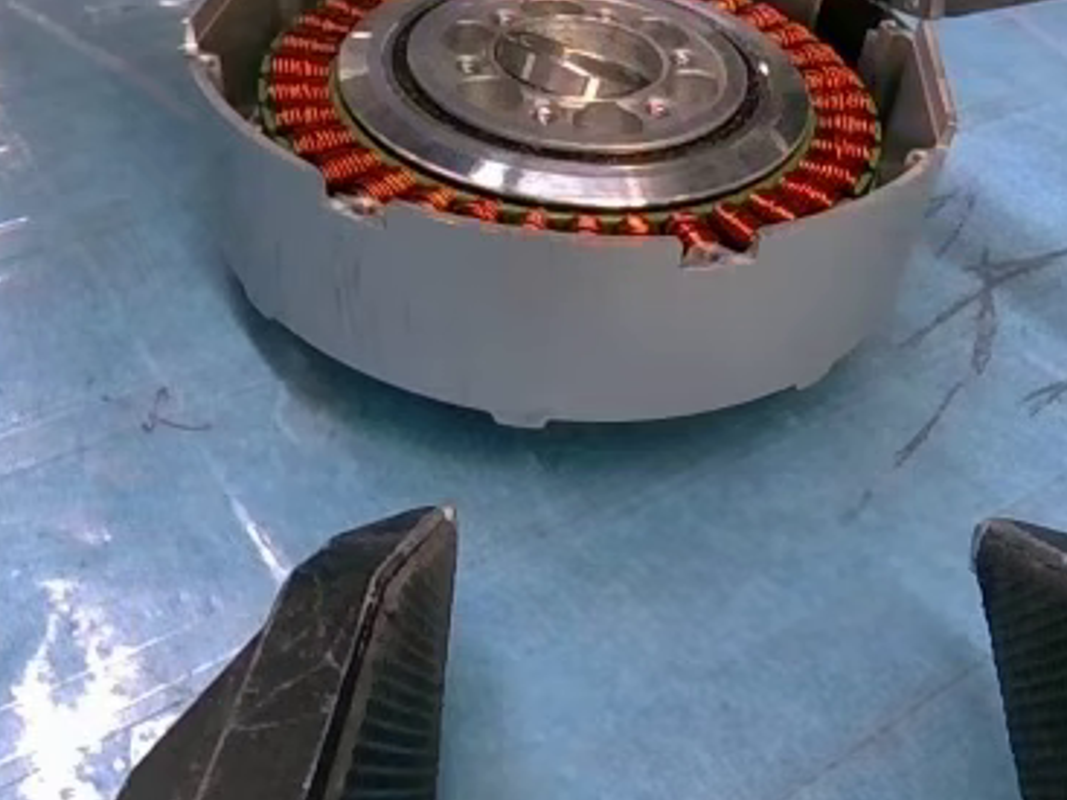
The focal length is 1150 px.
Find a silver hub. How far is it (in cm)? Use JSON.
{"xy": [574, 91], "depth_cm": 14.3}
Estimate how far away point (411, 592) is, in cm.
8.5
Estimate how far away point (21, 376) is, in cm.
14.1
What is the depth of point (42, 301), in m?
0.151
